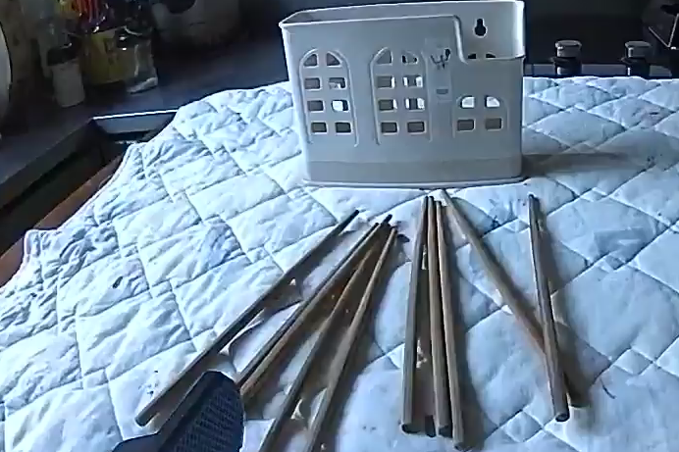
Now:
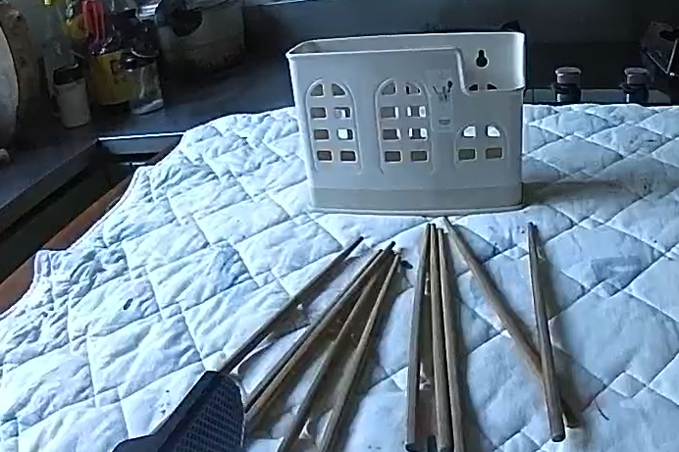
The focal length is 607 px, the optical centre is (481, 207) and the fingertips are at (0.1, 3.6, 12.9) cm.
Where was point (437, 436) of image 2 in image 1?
[434, 417]
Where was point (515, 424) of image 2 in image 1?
[517, 403]
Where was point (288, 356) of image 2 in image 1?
[281, 333]
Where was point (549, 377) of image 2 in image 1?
[552, 354]
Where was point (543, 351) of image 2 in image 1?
[545, 327]
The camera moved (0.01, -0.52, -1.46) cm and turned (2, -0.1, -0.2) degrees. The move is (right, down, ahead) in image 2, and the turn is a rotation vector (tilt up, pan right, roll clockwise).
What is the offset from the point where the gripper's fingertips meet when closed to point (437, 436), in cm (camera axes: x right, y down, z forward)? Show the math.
Match in image 1: (434, 417)
Lens distortion: small
With the camera's turn undone = (434, 417) rotated by (-2, 0.1, 0.2) degrees = (434, 441)
Disparity in y = 441 − 436 = 5 px, too small to triangulate
Estimated depth ≈ 29.2 cm
Right of the camera ≈ -2.2 cm
Down from the camera ≈ 11.6 cm
From the fingertips = (right, down, depth) − fingertips = (-2.2, 11.6, 29.2) − (0.1, 3.6, 12.9) = (-2.3, 8.0, 16.3) cm
If I closed now, would that point be between the fingertips? no
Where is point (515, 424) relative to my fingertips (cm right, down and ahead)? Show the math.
Match in image 1: (517, 403)
Lens distortion: small
With the camera's turn undone = (517, 403) rotated by (-2, 0.1, 0.2) degrees = (518, 427)
Disparity in x = 518 − 515 = 3 px, too small to triangulate
Estimated depth ≈ 30.2 cm
Right of the camera ≈ 1.8 cm
Down from the camera ≈ 11.3 cm
From the fingertips = (right, down, depth) − fingertips = (1.8, 11.3, 30.2) − (0.1, 3.6, 12.9) = (1.7, 7.7, 17.3) cm
If I closed now, would that point be between the fingertips? no
